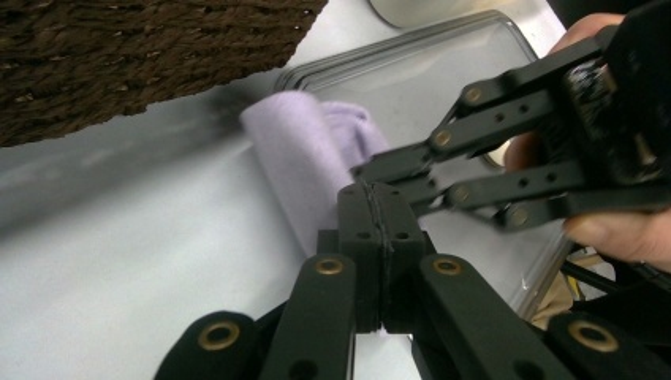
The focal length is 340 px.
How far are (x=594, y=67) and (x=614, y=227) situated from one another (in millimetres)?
61

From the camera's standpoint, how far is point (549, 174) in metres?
0.130

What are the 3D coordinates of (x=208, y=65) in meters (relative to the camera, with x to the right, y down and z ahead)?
(-0.052, -0.051, 0.139)

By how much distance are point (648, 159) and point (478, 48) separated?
8.49 inches

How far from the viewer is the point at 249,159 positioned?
160mm

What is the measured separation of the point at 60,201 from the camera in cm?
11.9

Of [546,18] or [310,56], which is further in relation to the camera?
[546,18]

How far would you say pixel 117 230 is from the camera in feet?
0.412

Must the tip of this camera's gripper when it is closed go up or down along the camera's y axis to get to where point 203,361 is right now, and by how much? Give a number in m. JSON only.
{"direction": "down", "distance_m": 0.018}

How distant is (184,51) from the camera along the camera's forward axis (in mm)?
125

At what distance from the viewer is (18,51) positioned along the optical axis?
0.292 ft

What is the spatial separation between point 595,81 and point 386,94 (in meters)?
0.116

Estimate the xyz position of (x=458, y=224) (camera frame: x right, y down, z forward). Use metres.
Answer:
(0.077, 0.022, 0.218)

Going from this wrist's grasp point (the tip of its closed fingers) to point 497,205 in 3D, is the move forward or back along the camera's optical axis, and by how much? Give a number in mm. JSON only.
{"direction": "forward", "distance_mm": 21}

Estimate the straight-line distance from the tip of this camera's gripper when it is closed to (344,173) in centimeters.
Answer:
2.0

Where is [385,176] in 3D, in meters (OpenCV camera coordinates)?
(0.018, -0.005, 0.125)

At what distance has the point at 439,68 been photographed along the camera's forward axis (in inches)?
10.18

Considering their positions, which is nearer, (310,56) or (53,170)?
(53,170)

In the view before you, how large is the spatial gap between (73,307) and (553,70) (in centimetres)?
19.1

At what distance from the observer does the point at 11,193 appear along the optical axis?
0.372 ft

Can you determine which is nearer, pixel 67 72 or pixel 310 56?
pixel 67 72

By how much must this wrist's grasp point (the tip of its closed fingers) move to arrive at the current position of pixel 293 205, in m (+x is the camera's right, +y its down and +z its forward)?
(-0.026, -0.002, 0.019)

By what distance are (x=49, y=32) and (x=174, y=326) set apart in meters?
0.100

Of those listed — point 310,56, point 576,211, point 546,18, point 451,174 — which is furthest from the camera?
point 546,18

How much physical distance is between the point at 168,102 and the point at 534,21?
0.400m

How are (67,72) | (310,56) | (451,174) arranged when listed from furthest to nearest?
(451,174) > (310,56) > (67,72)

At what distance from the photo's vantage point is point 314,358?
0.048 m
